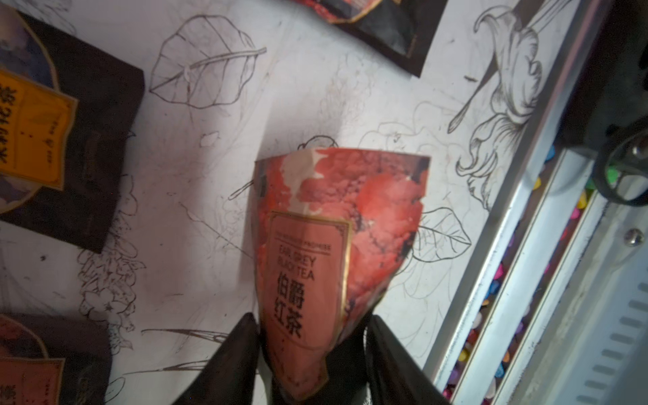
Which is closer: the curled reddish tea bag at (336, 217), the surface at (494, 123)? curled reddish tea bag at (336, 217)
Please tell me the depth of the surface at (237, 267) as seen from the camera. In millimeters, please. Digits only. 110
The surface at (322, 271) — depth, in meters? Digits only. 0.068
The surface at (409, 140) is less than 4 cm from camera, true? nope
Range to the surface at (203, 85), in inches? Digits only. 3.7
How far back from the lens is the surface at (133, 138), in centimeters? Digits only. 9.4
